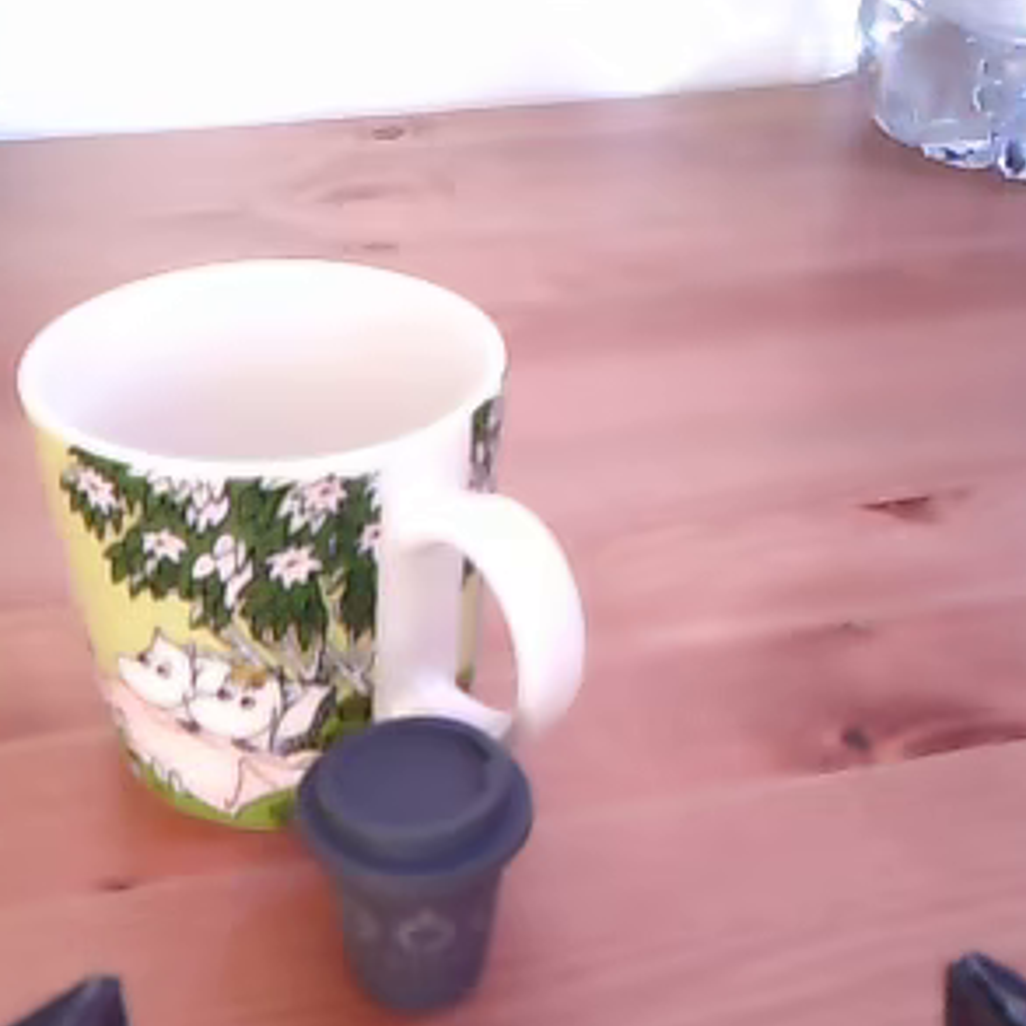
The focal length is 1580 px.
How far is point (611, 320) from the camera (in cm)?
47.4
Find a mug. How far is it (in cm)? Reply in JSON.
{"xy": [264, 432], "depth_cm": 31.6}
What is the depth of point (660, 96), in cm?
65.1
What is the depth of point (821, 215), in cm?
54.3
